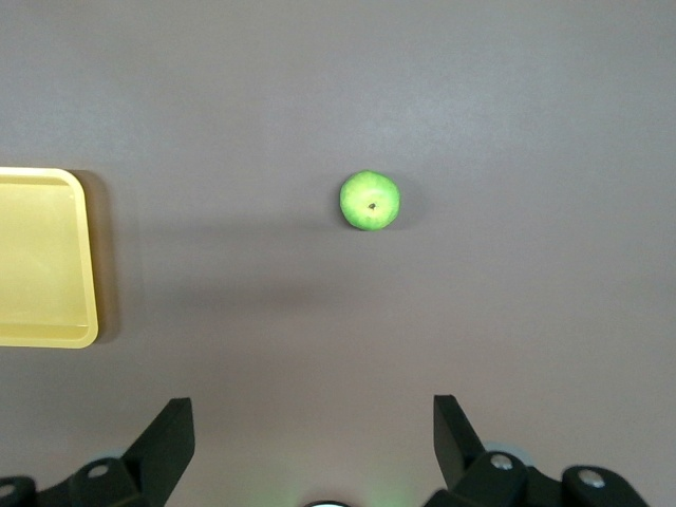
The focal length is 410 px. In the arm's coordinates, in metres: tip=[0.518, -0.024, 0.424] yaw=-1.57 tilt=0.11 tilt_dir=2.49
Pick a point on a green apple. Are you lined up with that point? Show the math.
Green apple: pixel (370, 195)
Where the gripper would land: (349, 237)
Gap right in the image ≈ 0.028 m
Gap up in the image ≈ 0.062 m
Image right, in the arm's axes = (cos(yaw), sin(yaw)) = (cos(-1.57), sin(-1.57)) = (0.001, -1.000)
Image up, in the arm's axes = (-sin(yaw), cos(yaw)) = (1.000, 0.001)
Move = gap right × image right + gap up × image up = 0.028 × (0.001, -1.000) + 0.062 × (1.000, 0.001) = (0.062, -0.028) m
Target = tip + move = (0.518, -0.024) + (0.062, -0.028) = (0.580, -0.052) m
Length of the move = √(0.062² + (-0.028)²) = 0.068 m
Lined up (within 0.02 m)? 0.068 ≥ 0.02, so no
